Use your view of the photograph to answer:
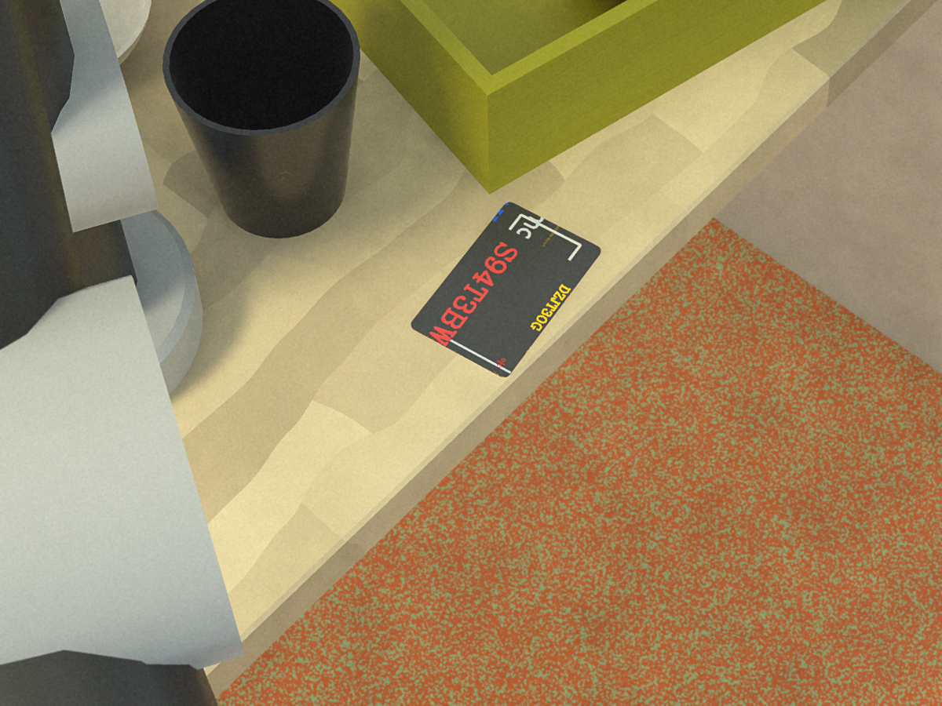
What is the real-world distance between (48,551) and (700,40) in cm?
63.3

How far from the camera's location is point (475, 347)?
0.938 m

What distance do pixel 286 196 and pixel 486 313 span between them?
10.7 cm

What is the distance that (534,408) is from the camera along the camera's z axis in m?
1.852

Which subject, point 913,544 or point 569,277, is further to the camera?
point 913,544

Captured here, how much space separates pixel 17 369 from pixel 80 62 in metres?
0.361

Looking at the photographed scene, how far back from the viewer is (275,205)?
94.4 centimetres

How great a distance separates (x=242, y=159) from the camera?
2.975 ft

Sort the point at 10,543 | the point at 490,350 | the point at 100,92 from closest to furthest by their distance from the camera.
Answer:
the point at 10,543 < the point at 100,92 < the point at 490,350

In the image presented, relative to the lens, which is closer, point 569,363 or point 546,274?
point 546,274

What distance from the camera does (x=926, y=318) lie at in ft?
5.977

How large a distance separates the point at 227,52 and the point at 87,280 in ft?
0.487

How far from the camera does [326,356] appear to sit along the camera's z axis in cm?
93.8

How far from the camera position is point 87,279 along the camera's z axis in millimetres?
865

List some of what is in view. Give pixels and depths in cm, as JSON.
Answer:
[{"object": "cup", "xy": [268, 89], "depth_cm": 97.9}]

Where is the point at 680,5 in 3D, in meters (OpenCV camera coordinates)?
(0.100, -0.165, 0.967)

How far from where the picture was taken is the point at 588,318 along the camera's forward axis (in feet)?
3.144

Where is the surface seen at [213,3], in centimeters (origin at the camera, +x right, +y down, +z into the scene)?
(-11.8, -16.0, 92.9)
